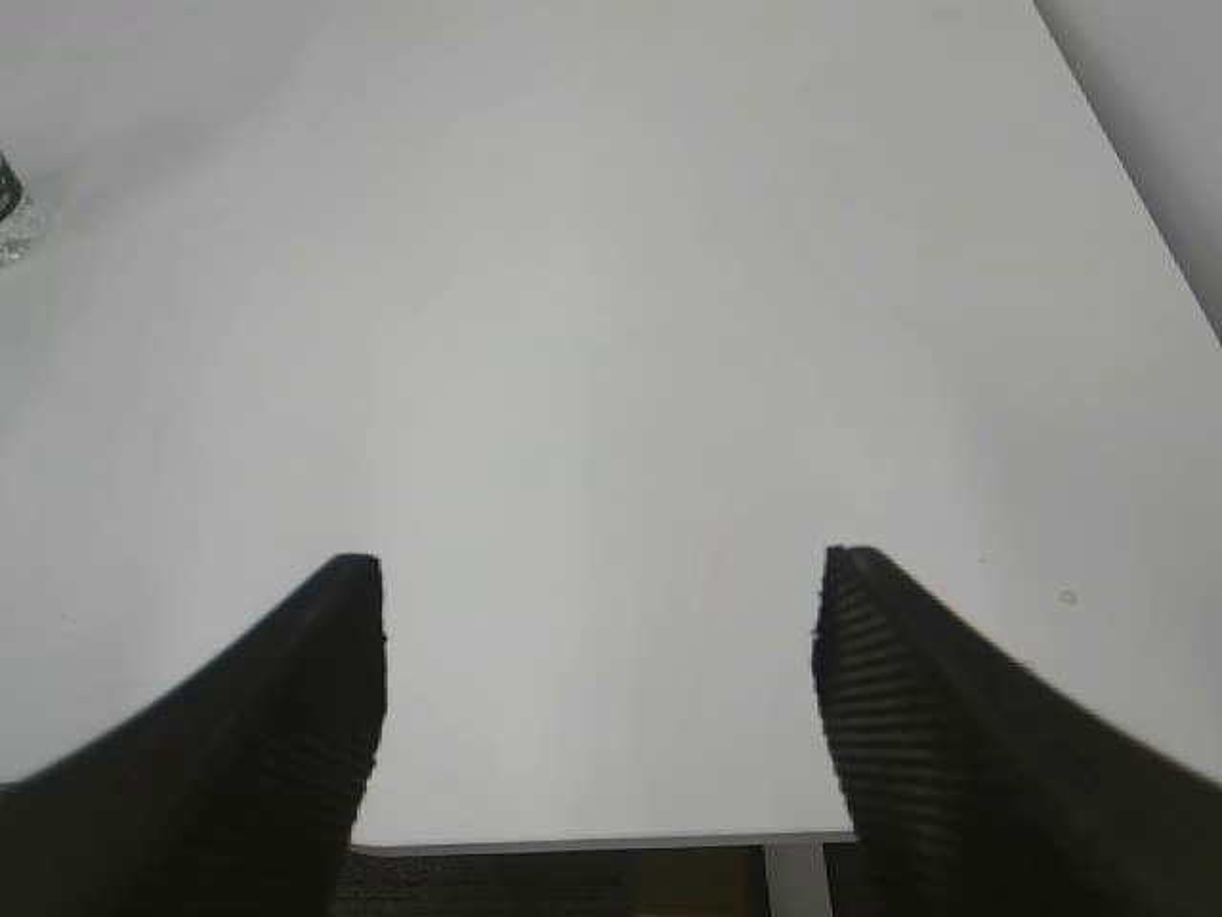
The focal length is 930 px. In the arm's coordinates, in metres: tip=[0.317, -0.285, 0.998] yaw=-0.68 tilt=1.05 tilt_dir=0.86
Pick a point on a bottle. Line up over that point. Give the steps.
Bottle: pixel (12, 213)
Where the gripper would land: below the image
Error right in the image ≈ -0.262 m
Error up in the image ≈ 0.295 m
Image right, in the arm's axes = (cos(yaw), sin(yaw)) = (cos(-0.68), sin(-0.68)) = (0.778, -0.629)
Image up, in the arm's axes = (-sin(yaw), cos(yaw)) = (0.629, 0.778)
Move = error right * image right + error up * image up = -0.262 * (0.778, -0.629) + 0.295 * (0.629, 0.778) = (-0.018, 0.394) m
Target = tip + move = (0.317, -0.285) + (-0.018, 0.394) = (0.299, 0.109) m
Length of the move = sqrt((-0.018)^2 + 0.394^2) = 0.394 m
Lined up to begin with (within 0.02 m)? 0.394 >= 0.02, so no
